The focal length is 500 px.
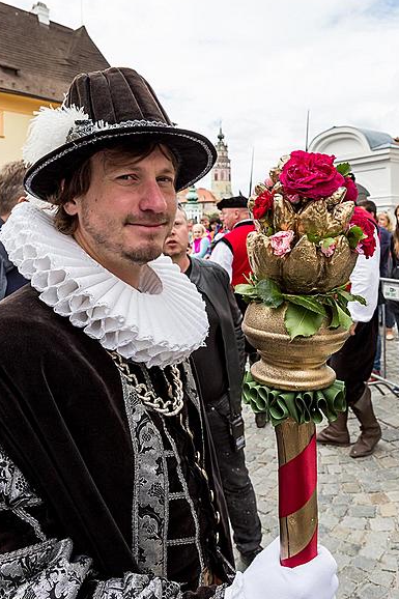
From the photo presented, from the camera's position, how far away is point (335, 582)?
3.41 ft

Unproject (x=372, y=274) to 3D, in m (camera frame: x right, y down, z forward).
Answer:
(1.31, -0.19, 3.78)

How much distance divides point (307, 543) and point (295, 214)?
2.09 feet

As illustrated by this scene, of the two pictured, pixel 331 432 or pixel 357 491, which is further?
pixel 331 432

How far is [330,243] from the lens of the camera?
2.98 feet

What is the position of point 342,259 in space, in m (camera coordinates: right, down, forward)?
(0.27, -0.07, 0.93)

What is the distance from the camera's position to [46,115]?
148cm

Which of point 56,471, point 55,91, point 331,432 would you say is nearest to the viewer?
point 56,471

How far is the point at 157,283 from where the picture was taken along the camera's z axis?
5.81 ft

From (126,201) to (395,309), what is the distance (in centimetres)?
522

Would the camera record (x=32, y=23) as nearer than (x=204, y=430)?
No

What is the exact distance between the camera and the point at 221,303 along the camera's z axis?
9.60 feet

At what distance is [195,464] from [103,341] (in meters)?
0.46

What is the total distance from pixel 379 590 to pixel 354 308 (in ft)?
6.28

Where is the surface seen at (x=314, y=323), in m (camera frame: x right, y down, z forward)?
(0.20, 0.04, 0.89)

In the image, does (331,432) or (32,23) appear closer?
(331,432)

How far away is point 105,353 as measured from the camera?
136cm

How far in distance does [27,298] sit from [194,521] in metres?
0.77

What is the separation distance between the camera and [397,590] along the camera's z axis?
2688 millimetres

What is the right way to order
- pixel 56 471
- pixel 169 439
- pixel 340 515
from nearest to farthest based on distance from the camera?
1. pixel 56 471
2. pixel 169 439
3. pixel 340 515

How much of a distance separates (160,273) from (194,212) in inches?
1347

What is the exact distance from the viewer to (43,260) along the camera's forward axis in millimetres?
1386

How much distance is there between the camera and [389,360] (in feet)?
22.5
